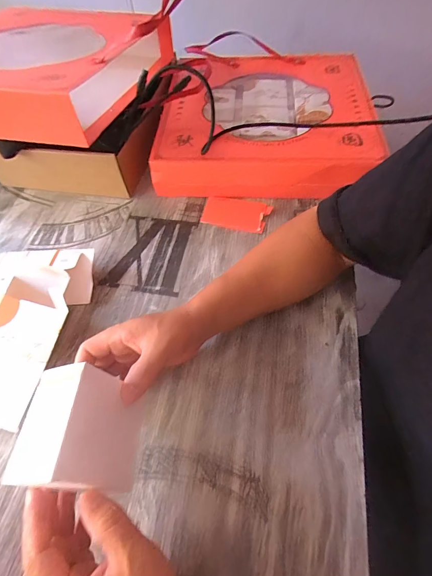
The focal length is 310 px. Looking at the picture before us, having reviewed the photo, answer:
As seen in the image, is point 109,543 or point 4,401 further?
point 4,401

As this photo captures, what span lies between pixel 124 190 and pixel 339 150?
355 millimetres

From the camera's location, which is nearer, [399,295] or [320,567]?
[320,567]

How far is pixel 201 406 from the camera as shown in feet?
1.179

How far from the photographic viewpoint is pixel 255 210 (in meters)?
0.553

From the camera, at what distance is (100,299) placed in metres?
0.443

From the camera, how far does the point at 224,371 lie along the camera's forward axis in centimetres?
38.2

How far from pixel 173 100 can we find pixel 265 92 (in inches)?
7.42

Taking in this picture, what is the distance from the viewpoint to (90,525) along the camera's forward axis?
0.730 ft

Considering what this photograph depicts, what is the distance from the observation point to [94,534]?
0.719ft

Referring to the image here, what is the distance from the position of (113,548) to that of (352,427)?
255 mm

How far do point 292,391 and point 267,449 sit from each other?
0.069 meters

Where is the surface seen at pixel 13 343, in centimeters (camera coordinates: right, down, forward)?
(-23.7, 6.5, 36.7)

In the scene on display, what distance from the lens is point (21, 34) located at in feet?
1.844

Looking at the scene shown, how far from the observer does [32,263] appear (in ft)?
1.467

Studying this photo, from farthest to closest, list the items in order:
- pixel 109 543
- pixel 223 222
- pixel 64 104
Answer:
pixel 223 222 → pixel 64 104 → pixel 109 543

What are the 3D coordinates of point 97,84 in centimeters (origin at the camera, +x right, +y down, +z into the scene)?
(-16.6, -28.5, 44.1)

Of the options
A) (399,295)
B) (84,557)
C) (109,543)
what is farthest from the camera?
(399,295)

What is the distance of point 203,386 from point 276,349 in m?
0.102

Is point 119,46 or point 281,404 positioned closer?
point 281,404

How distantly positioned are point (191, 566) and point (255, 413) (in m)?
0.148

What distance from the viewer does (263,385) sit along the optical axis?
0.371 meters

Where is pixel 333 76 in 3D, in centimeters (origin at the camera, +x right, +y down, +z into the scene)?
(22.5, -40.7, 60.3)
